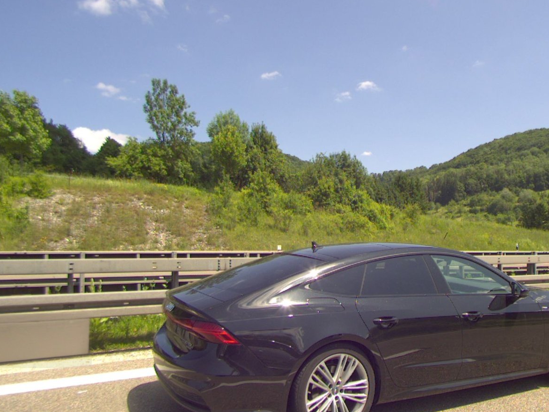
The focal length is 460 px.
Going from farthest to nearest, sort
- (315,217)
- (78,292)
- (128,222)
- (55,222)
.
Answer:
(315,217)
(128,222)
(55,222)
(78,292)

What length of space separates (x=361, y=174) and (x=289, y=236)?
37080mm

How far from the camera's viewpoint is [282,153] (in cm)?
5651

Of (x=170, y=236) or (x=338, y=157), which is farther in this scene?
(x=338, y=157)

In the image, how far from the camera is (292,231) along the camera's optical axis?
3395cm

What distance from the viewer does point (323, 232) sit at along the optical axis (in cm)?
3493

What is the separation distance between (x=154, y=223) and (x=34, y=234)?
6.79m

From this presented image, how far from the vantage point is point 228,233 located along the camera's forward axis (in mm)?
31430

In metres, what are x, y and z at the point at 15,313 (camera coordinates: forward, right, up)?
(5.69, -2.97, -1.21)

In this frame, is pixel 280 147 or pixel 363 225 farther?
pixel 280 147

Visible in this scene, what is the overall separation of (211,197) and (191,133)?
24.1 m

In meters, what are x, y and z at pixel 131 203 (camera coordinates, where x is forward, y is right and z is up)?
(33.53, -9.77, 0.10)

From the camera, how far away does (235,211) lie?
115 feet

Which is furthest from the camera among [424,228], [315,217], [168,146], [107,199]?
[168,146]

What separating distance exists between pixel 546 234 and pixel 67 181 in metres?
43.9

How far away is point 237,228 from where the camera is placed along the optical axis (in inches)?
1280

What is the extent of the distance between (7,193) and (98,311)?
28873 mm

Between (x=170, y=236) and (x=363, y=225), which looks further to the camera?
(x=363, y=225)

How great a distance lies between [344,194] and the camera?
3999cm

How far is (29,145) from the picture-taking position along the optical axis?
114ft

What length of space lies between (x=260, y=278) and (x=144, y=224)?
28.5 metres

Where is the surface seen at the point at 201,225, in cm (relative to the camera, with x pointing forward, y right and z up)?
(3221, -484, -130)

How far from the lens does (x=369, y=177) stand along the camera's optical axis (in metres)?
67.0
